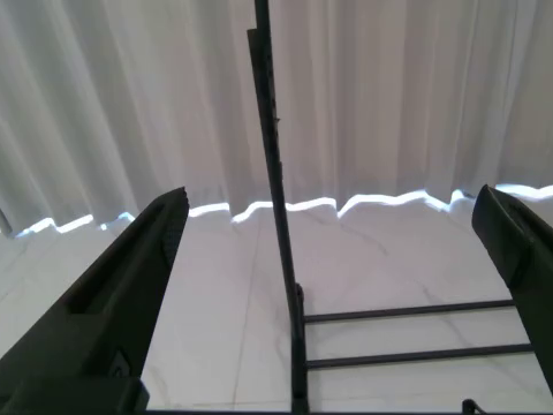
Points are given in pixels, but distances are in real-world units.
(1) what is distance between point <76, 225> and point <77, 103>
Solution: 1.6 feet
(2) Which one is closer up, point <510, 385> or point <302, 165>?
Solution: point <510, 385>
(3) the depth at point <76, 225>?
Solution: 5.1 feet
(4) Point <225, 254> — depth?
Solution: 4.3 feet
(5) Please tell me the depth of point <77, 103> as seen from the camera.
Solution: 4.4 feet
(6) how far between point <510, 385> and point <477, 175>
Solution: 2.8 feet
(7) Please tell me the depth of point <477, 175> as seen from the camera.
Solution: 4.6 feet
(8) Please compute the straight-line distance between point <267, 253> and point <302, 165>.
Solution: 1.3 feet
